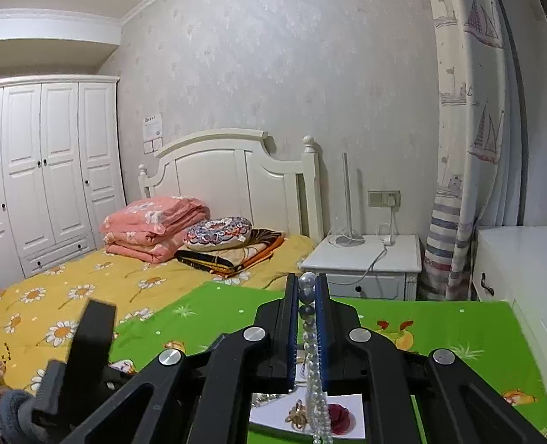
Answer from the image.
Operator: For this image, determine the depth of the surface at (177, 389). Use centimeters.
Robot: Close to 5.6 cm.
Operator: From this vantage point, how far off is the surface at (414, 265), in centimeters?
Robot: The camera is 99.5 cm from the surface at (414, 265).
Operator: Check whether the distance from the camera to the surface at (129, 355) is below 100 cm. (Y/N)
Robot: Y
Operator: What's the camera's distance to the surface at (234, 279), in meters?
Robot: Around 1.168 m.
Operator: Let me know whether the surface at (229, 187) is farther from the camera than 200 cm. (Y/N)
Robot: N
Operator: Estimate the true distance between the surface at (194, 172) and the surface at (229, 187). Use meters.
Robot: Roughly 0.316 m in a straight line.
